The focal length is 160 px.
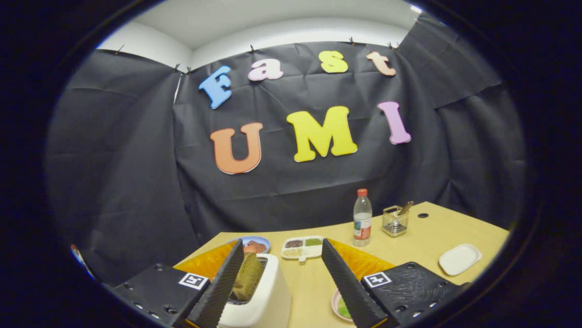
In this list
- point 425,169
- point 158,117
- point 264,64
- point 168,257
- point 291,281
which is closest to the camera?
point 291,281

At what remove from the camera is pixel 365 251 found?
41.4cm

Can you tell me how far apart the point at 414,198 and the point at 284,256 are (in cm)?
92.3

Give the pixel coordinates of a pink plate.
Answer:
(335, 304)

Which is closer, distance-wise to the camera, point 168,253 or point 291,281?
point 291,281

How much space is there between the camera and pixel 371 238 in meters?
0.486

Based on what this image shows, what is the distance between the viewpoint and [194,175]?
0.825m

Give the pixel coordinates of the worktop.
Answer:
(429,237)

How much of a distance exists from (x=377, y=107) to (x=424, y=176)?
0.606 meters

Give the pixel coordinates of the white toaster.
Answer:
(262, 302)

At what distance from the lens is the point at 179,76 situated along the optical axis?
0.860m

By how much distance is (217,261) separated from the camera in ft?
0.289

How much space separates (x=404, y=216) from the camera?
445 millimetres

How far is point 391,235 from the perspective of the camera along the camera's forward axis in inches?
17.59

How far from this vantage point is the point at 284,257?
0.461 m

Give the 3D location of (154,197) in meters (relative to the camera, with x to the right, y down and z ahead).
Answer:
(-0.732, 0.196, 0.622)

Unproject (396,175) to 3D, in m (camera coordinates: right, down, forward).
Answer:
(0.647, 0.073, 0.841)

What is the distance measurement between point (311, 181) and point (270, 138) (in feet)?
1.144

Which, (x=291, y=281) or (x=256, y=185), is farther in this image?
(x=256, y=185)

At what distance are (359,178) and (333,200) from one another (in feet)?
0.648
